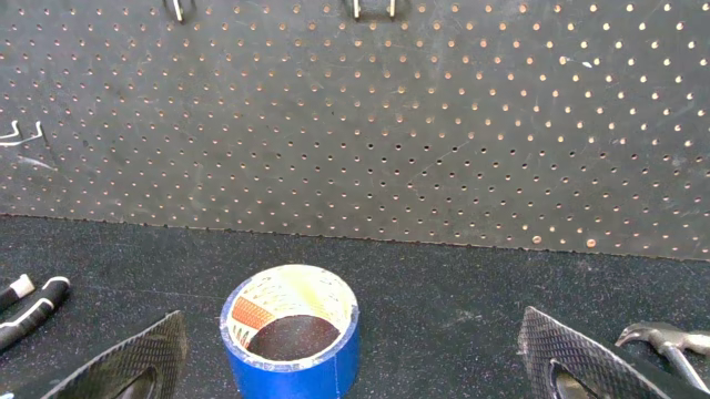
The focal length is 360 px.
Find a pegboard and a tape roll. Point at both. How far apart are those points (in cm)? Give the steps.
Pegboard: pixel (489, 123), depth: about 31.3 cm
Tape roll: pixel (294, 289), depth: about 28.3 cm
Gap in the image plane: about 21.3 cm
Depth gap = 31.3 - 28.3 = 3.0 cm
Straight-line distance = sqrt(gap in the image plane^2 + depth gap^2) = sqrt(21.3^2 + 3.0^2) = 21.5 cm
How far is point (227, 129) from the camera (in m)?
0.350
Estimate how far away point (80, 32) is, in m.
0.328
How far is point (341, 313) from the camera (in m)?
0.272
